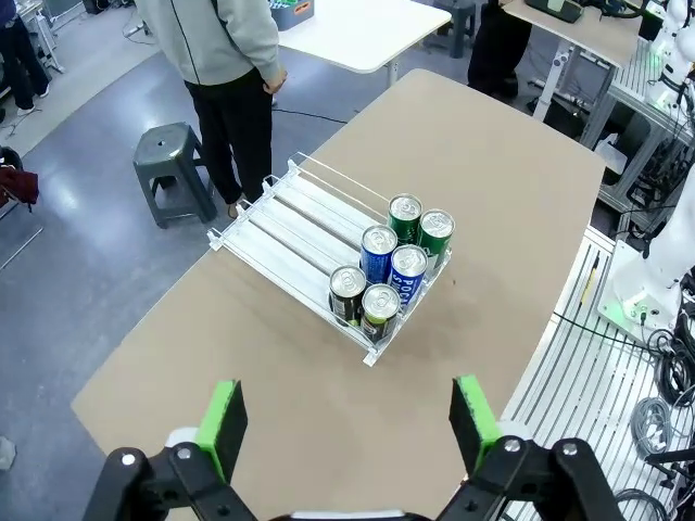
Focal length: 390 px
Can I get the width of the blue-and-white can at (408, 261)? Use a full sentence.
The blue-and-white can at (408, 261) has a width of 1.7 inches.

Q: distance between the grey stool at (163, 162) and the green can at (404, 206)? Use a full sentence.
In the real scene, the grey stool at (163, 162) and the green can at (404, 206) are separated by 52.5 inches, point to point.

Of the two, the green can at (404, 206) and the grey stool at (163, 162), which one is farther back? Use a full sentence.
Given the green can at (404, 206) and the grey stool at (163, 162), the farther one from the lens is the grey stool.

Tell me how far into the scene the blue-and-white can at (408, 261) sits, measured from the camera. Use a full sentence.
The blue-and-white can at (408, 261) sits 21.2 inches from the camera.

